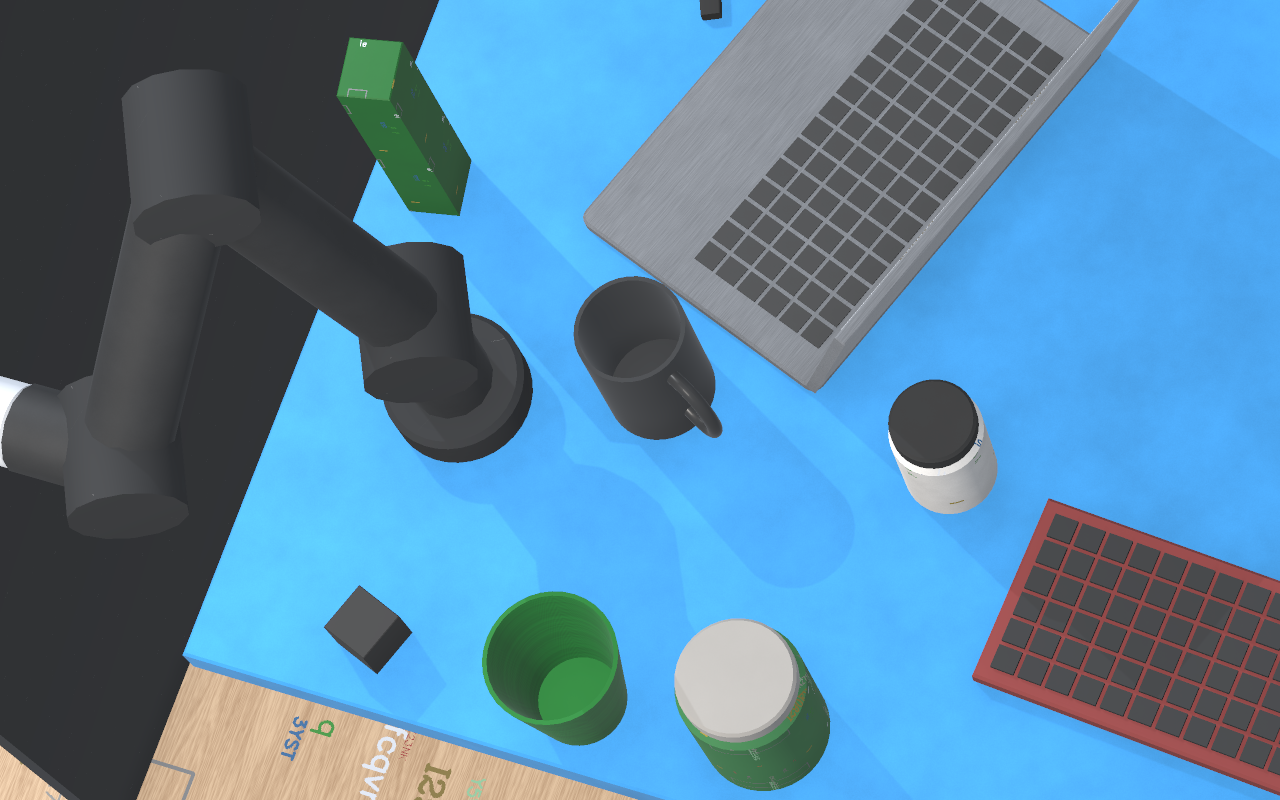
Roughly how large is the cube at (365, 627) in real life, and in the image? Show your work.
Real span ~ 4.7 cm
Endpoints: (341, 607), (395, 652)
Span in the image = sqrt((395 - 341)**2 + (652 - 607)**2) = 70 px
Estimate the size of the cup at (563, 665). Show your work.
Real span ~ 10.0 cm
Endpoints: (492, 627), (626, 699)
Span in the image = sqrt((626 - 492)**2 + (699 - 627)**2) = 152 px
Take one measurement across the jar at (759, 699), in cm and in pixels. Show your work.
Real span ~ 8.2 cm
Endpoints: (694, 737), (808, 672)
Span in the image = sqrt((808 - 694)**2 + (737 - 672)**2) = 131 px
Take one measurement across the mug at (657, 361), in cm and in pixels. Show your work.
Real span ~ 7.3 cm
Endpoints: (600, 392), (698, 340)
Span in the image = sqrt((698 - 600)**2 + (392 - 340)**2) = 111 px
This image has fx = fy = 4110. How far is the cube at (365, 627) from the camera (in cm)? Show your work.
Distance = focal length * real span / span in the image = 4110 * 4.7 / 70 = 276.0 cm
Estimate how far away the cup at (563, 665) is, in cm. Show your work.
Distance = focal length * real span / span in the image = 4110 * 10.0 / 152 = 270.4 cm
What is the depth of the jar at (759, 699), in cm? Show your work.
Distance = focal length * real span / span in the image = 4110 * 8.2 / 131 = 257.3 cm
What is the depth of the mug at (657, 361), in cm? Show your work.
Distance = focal length * real span / span in the image = 4110 * 7.3 / 111 = 270.3 cm
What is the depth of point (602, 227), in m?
2.82
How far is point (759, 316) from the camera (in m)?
2.77
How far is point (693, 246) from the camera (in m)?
2.80
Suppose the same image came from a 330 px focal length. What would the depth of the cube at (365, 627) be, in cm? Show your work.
Distance = focal length * real span / span in the image = 330 * 4.7 / 70 = 22.2 cm
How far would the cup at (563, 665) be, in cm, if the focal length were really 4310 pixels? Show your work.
Distance = focal length * real span / span in the image = 4310 * 10.0 / 152 = 283.6 cm
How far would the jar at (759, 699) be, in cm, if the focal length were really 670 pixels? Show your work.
Distance = focal length * real span / span in the image = 670 * 8.2 / 131 = 41.9 cm
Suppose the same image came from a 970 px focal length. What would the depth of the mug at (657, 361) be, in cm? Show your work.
Distance = focal length * real span / span in the image = 970 * 7.3 / 111 = 63.8 cm
